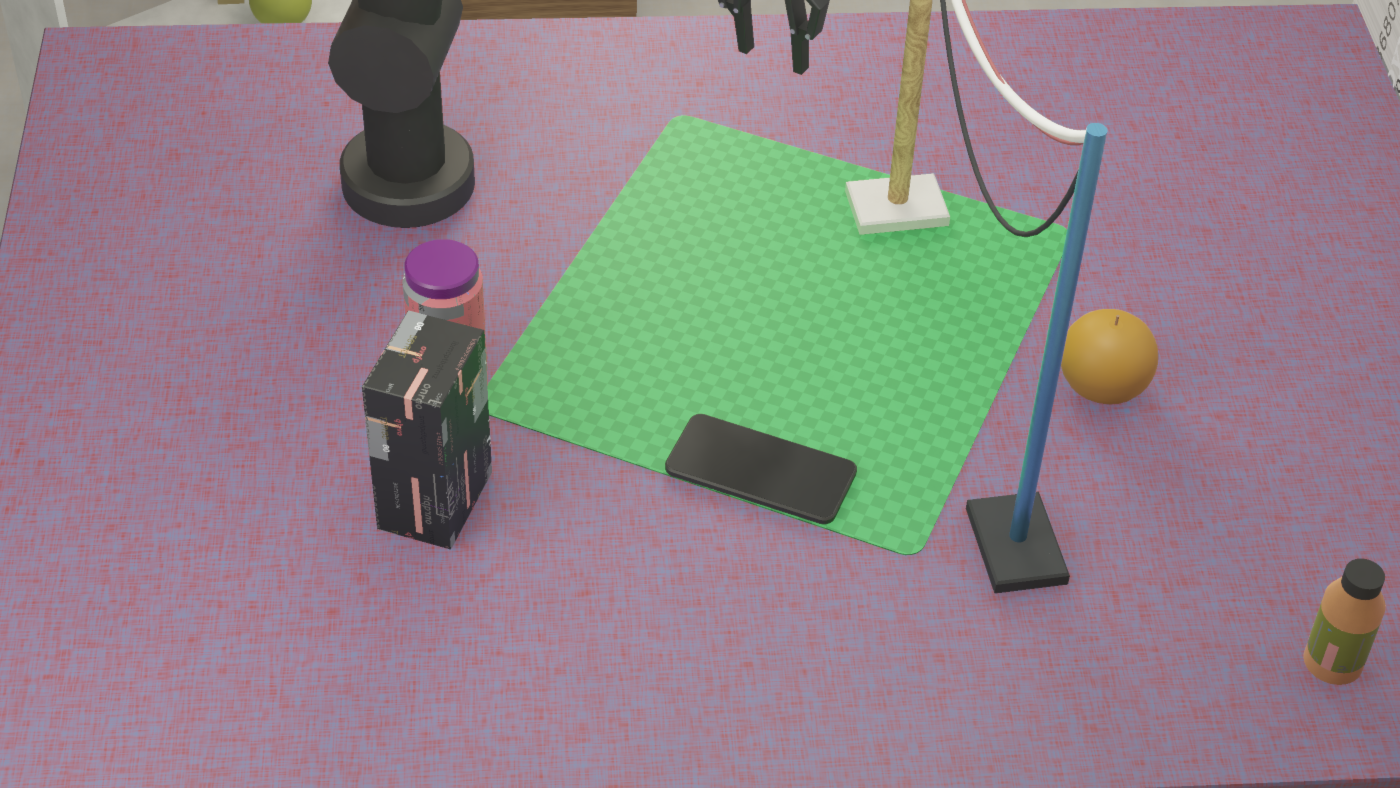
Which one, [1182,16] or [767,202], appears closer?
[767,202]

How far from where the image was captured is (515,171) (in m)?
2.217

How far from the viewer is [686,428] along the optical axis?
197.8cm

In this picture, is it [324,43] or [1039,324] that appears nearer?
[1039,324]

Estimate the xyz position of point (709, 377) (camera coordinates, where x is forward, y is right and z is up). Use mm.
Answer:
(2032, 8, 14)

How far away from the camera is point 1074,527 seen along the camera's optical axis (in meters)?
1.926

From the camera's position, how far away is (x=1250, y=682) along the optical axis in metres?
1.820

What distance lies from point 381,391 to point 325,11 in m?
1.340

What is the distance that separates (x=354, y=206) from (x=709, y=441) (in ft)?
1.427

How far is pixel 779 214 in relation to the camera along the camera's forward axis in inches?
85.93

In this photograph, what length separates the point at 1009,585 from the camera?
186.6cm

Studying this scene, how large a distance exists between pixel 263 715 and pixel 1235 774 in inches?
28.93

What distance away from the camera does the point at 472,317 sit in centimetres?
192.5

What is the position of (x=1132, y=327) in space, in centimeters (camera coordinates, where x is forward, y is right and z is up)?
(198.5, 36.7, 5.6)

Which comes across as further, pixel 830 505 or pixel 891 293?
pixel 891 293

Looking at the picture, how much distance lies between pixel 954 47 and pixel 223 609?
975 mm

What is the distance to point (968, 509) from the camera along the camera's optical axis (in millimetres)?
1923
